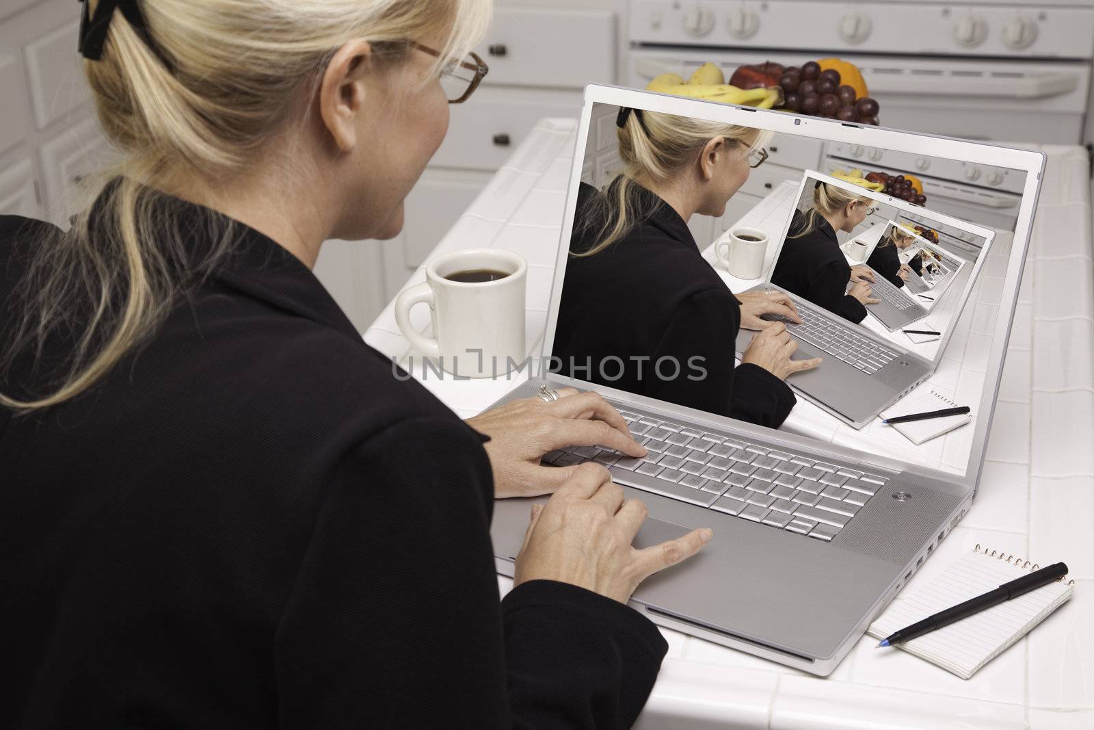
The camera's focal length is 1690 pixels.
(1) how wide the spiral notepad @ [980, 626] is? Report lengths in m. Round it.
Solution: 0.07 metres.
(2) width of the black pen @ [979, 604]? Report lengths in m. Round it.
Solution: 0.01 metres.
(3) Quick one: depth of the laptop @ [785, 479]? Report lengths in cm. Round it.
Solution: 119 centimetres.
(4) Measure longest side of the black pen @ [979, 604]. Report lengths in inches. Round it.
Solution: 5 inches.
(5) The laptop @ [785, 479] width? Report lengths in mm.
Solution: 374 millimetres.
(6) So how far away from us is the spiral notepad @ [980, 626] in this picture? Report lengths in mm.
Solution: 1068 millimetres.
